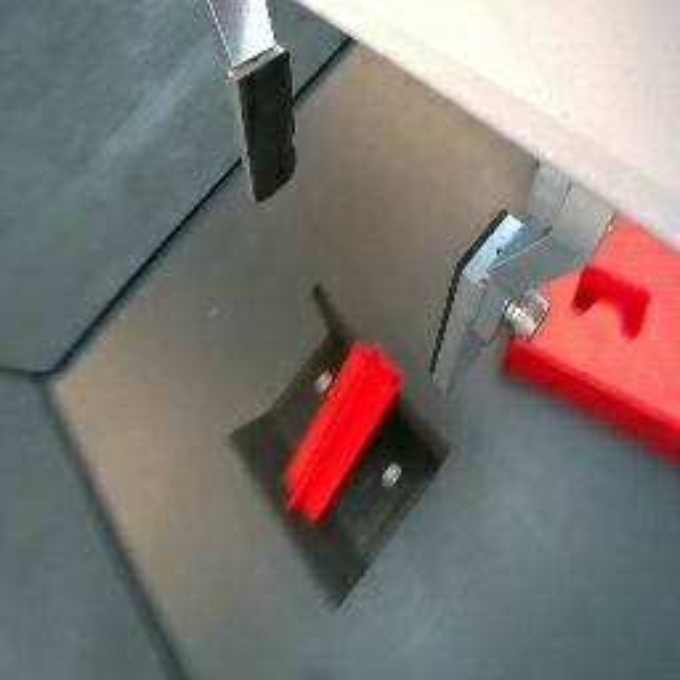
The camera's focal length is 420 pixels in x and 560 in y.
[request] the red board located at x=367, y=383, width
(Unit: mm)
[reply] approximately 39 mm
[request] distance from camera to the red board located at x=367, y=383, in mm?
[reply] approximately 254 mm
